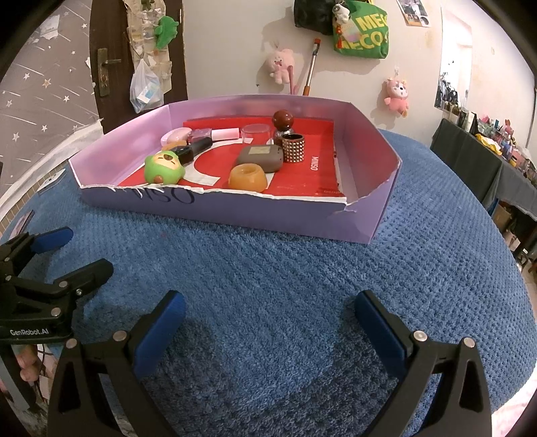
The physical width of the studded metal cup comes out to 24 millimetres.
